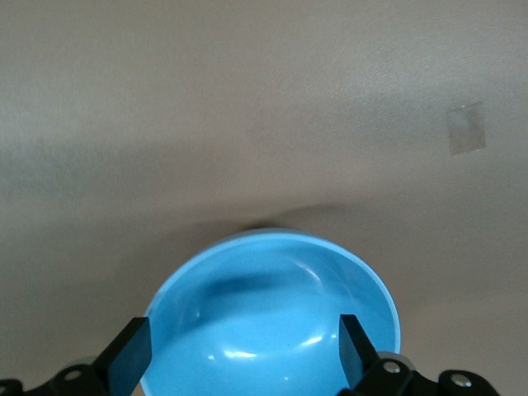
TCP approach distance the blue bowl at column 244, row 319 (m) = 0.036
